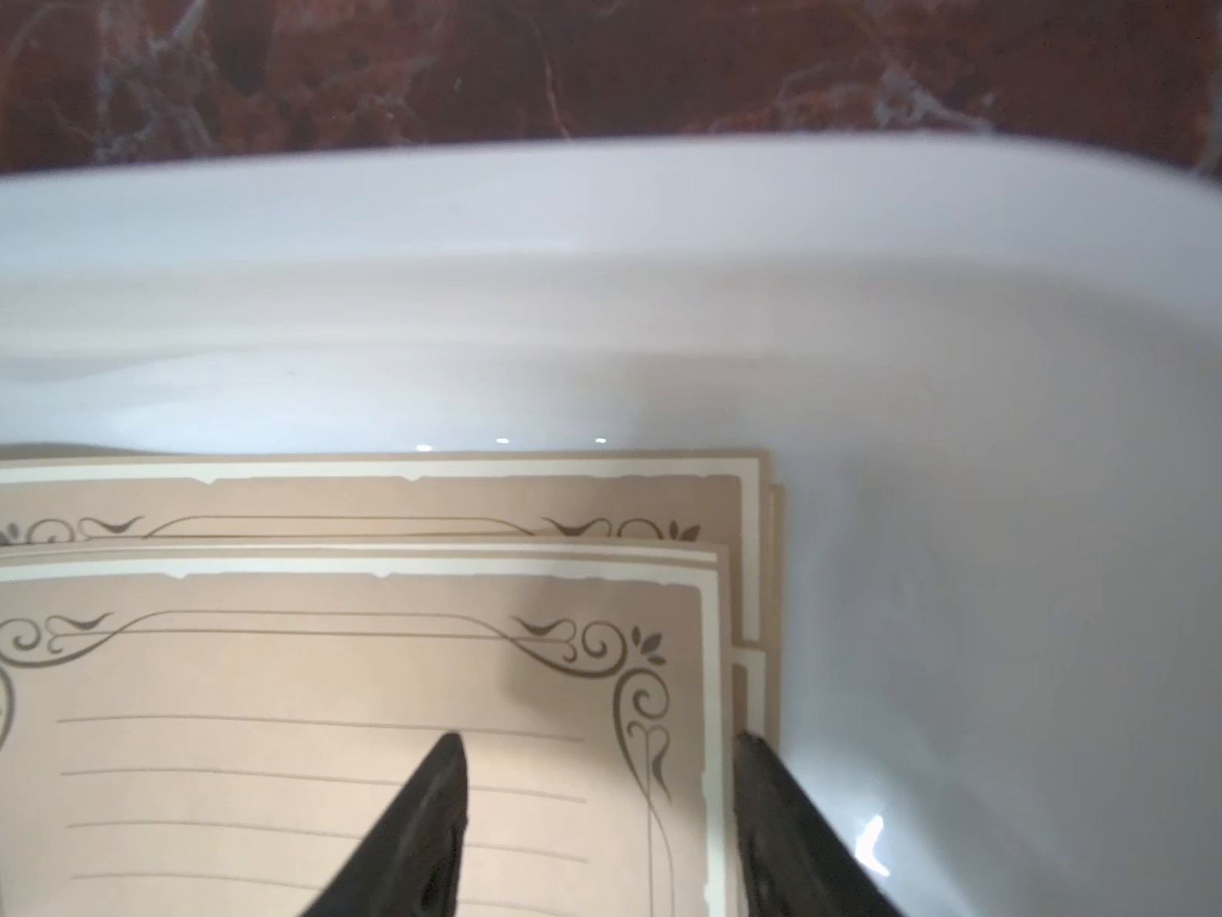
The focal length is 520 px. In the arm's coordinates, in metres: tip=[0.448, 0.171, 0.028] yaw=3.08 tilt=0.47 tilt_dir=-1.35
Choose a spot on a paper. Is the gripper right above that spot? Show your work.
Paper: at (157, 724)
Going straight down, the gripper lands at: (607, 727)
Offset right in the image: about -0.106 m
Offset up in the image: about -0.008 m
Image right, in the arm's axes = (cos(yaw), sin(yaw)) = (cos(3.08), sin(3.08)) = (-0.998, 0.062)
Image up, in the arm's axes = (-sin(yaw), cos(yaw)) = (-0.062, -0.998)
Move = offset right * image right + offset up * image up = -0.106 * (-0.998, 0.062) + (-0.008) * (-0.062, -0.998) = (0.106, 0.001) m
Goal = tip + move = (0.448, 0.171) + (0.106, 0.001) = (0.554, 0.172) m
Distance to move = sqrt(0.106^2 + 0.001^2) = 0.106 m
Lined up (within 0.02 m)? 0.106 >= 0.02, so no
